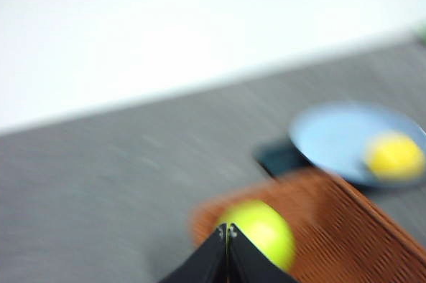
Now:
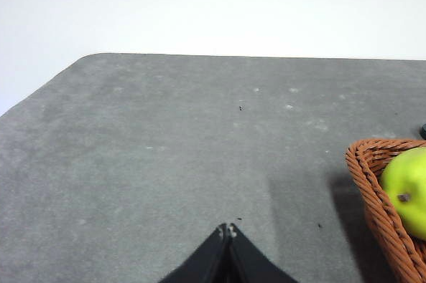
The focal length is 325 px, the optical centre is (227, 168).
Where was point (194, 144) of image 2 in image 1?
[70, 238]
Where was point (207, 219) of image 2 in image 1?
out of view
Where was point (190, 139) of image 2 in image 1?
[65, 233]
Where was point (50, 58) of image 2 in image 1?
out of view
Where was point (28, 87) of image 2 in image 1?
out of view
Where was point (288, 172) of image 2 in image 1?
[160, 240]
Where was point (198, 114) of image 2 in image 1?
[69, 201]
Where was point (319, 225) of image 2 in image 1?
out of view
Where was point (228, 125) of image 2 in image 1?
[100, 205]
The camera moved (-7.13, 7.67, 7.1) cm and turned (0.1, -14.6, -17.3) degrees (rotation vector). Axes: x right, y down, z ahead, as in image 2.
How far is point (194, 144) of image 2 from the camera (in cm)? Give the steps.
Same point in image 1: (70, 238)
Lens distortion: small
Corrected for the turn = (70, 238) rotated by (-0.1, 14.6, 17.3) degrees = (150, 199)
Shift in y = 199 - 144 = 55 px
Pixels from centre = 199 - 168 = 31 px
Depth = (focal length * move down - pixels from centre * move ahead) / shift = (325 * 7.67 - 31 * 7.1) / 55 = (2492.75 - 220.1) / 55 = 2272.65 / 55 = 41.3 cm
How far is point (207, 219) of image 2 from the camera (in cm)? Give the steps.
Same point in image 1: out of view, so can't triangulate
Estimated depth ~ 30.1 cm
